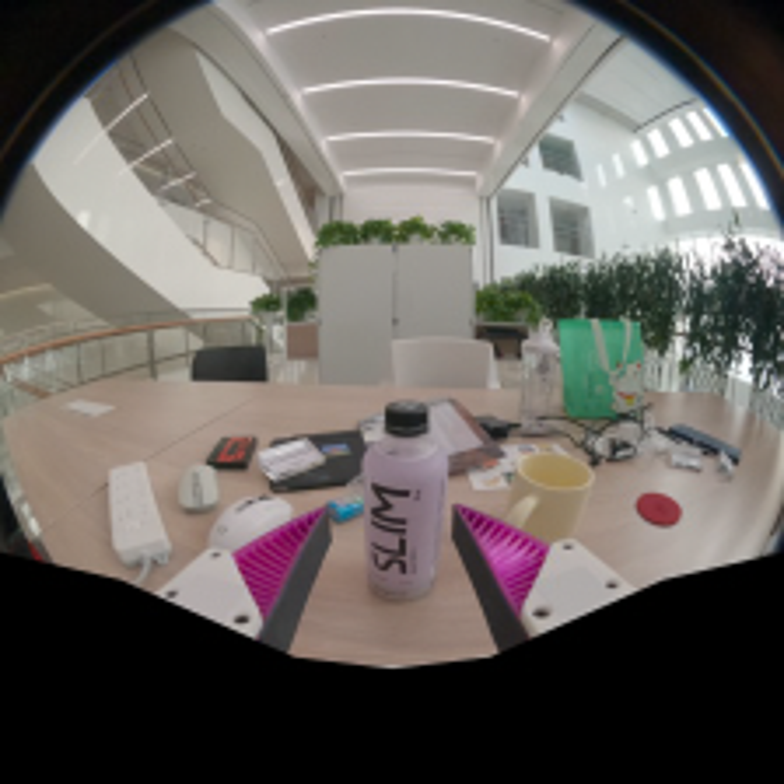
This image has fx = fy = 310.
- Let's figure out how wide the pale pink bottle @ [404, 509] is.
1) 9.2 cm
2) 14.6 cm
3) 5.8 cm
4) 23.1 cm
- 3) 5.8 cm
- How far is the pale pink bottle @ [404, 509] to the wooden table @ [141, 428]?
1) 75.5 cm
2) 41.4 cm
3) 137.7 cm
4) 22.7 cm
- 1) 75.5 cm
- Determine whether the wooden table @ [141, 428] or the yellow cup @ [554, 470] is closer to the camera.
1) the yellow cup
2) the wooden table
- 1) the yellow cup
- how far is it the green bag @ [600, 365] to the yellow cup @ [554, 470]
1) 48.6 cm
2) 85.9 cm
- 1) 48.6 cm
